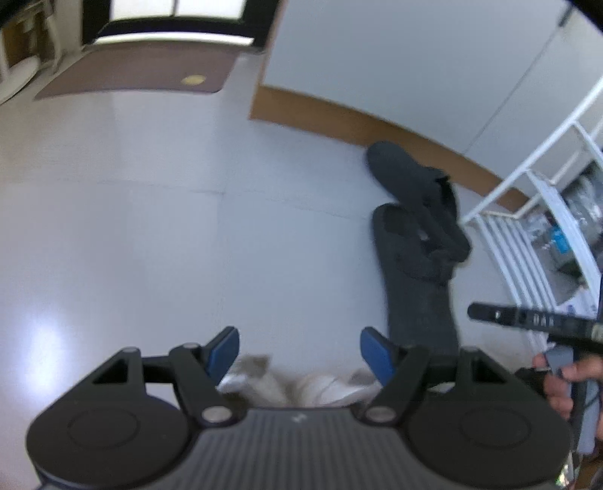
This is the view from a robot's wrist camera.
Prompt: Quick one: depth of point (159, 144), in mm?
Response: 373 millimetres

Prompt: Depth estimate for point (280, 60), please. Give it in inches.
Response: 13.9 inches

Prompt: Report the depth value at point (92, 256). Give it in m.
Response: 0.265 metres

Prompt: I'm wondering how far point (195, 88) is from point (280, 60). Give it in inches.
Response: 9.2 inches

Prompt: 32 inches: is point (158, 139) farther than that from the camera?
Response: no

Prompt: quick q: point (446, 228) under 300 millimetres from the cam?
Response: no

